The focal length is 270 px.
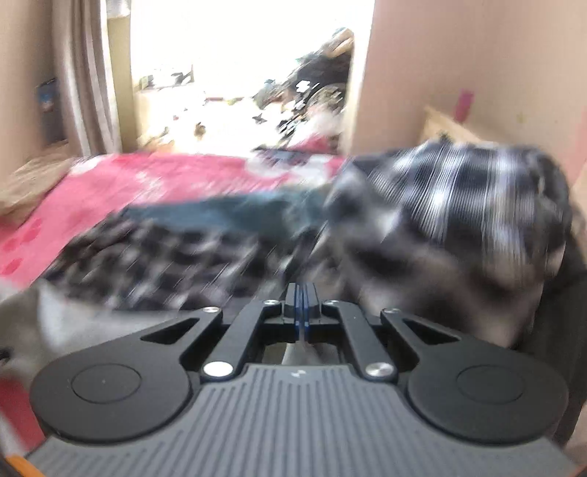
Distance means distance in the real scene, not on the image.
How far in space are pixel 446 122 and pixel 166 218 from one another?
1201 mm

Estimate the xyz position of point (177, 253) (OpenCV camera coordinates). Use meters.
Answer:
(-0.196, 0.029, 0.415)

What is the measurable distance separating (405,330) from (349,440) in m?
0.04

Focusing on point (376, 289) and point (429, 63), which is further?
point (429, 63)

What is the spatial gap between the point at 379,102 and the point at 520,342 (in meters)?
1.49

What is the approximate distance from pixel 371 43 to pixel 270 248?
1336mm

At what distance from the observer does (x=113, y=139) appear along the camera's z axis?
1.44 m

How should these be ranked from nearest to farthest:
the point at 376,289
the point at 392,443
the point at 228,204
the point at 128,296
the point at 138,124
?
the point at 392,443, the point at 376,289, the point at 128,296, the point at 228,204, the point at 138,124

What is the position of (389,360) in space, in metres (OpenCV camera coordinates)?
(0.023, 0.031, 0.061)

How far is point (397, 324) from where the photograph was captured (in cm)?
7.7

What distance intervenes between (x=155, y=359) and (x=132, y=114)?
2.17 m

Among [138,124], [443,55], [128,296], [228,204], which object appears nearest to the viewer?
[128,296]

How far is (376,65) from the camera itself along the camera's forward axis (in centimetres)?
122.0

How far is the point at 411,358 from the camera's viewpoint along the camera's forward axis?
6.3 cm

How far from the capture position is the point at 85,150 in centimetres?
119.9

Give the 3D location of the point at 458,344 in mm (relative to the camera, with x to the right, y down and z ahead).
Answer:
(44, 30, 62)

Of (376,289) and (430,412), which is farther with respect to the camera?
(376,289)

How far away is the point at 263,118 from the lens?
6.629ft

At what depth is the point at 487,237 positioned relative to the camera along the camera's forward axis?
0.481 feet

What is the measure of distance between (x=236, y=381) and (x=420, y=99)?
63.92 inches

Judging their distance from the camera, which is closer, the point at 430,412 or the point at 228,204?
the point at 430,412

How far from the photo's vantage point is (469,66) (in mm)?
1105

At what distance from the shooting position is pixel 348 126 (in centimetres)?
149.8
